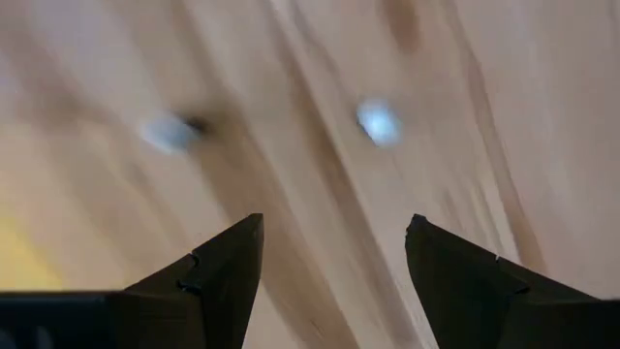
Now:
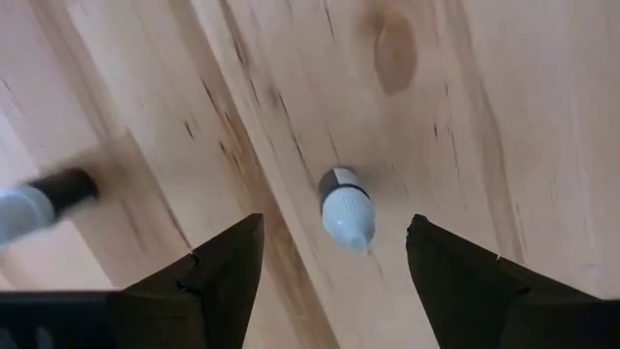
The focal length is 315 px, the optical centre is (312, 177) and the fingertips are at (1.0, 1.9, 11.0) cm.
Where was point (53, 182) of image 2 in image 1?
[182, 118]
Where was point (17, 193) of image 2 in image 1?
[161, 123]
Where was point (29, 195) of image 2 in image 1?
[168, 126]
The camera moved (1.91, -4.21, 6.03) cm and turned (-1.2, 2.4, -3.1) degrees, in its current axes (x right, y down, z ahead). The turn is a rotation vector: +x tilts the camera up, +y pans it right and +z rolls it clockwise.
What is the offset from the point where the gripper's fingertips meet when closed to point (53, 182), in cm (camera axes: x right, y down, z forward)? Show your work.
Same point in image 1: (182, 118)
Lens distortion: small
Corrected for the turn = (182, 118) rotated by (1.2, -2.4, 3.1) degrees = (169, 103)
Shift in x = 169 - 53 = 116 px
Pixels from centre = 169 - 312 = -143 px
Depth = (focal length * move right - pixels from centre * move ahead) / shift = (315 * 1.91 - (-143) * 6.03) / 116 = (601.65 - (-862.29)) / 116 = 1463.94 / 116 = 12.6 cm
Right of the camera = (x - centre x) * depth / focal length = (53 - 312) * 12.6 / 315 = -10.4 cm
Down from the camera = (y - centre y) * depth / focal length = (182 - 177) * 12.6 / 315 = 0.2 cm
Offset = (right, down, depth) - fingertips = (-10.4, 0.2, 12.6) - (1.0, 1.9, 11.0) = (-11.4, -1.7, 1.6) cm
Between the fingers? no
